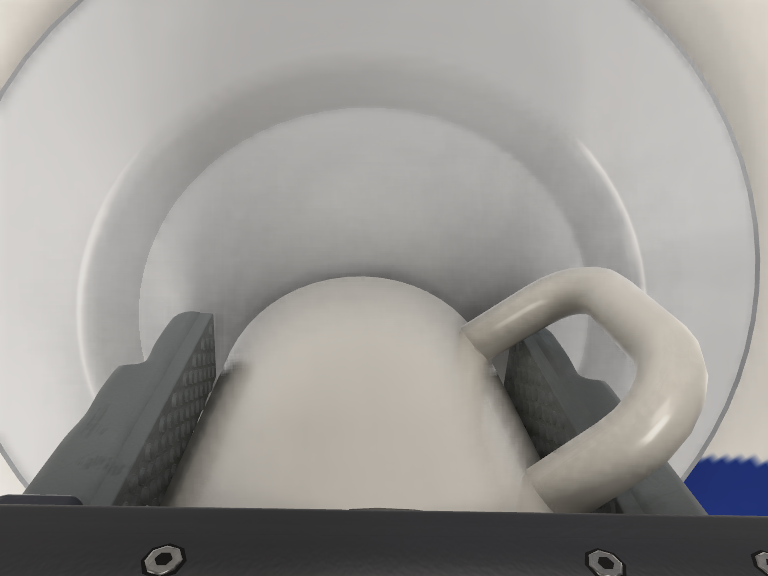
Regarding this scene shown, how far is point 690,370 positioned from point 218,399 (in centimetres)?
9.1

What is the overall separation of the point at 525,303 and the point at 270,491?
0.265ft

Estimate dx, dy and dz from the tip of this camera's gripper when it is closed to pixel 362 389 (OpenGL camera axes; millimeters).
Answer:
(2, -1, 58)

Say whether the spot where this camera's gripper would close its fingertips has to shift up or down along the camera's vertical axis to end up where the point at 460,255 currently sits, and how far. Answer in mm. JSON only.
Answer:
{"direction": "up", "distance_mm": 27}

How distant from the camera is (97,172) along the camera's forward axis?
0.473 ft

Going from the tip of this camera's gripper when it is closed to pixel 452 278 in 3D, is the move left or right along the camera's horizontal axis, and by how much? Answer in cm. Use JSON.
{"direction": "right", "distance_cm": 2.5}

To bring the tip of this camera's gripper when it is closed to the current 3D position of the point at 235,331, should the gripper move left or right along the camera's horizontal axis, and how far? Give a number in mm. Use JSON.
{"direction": "left", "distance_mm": 38}

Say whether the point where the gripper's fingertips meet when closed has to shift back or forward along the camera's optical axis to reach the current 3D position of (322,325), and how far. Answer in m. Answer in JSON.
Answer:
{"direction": "back", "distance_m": 0.031}

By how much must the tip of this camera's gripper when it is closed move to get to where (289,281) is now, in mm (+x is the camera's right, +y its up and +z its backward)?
(-21, 19, -4)

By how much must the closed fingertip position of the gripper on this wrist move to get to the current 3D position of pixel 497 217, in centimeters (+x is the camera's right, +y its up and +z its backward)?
(3.7, 3.7, -0.1)

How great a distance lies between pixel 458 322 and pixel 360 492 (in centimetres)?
8.2

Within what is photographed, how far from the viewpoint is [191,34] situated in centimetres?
13.4

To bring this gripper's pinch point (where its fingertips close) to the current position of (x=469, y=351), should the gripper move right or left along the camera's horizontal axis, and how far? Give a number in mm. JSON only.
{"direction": "right", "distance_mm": 26}

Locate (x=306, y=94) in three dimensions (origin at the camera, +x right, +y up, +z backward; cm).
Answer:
(-1.9, 4.8, -14.5)

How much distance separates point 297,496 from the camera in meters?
0.080

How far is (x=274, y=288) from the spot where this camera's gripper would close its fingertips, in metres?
0.031

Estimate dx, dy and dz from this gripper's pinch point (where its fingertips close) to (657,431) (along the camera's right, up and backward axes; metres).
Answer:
(0.047, -0.004, 0.074)

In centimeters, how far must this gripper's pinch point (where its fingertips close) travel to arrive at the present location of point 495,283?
4.3

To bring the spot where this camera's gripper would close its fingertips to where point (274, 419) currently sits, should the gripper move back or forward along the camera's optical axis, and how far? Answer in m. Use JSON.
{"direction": "back", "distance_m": 0.063}

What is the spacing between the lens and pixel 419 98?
14.8 centimetres
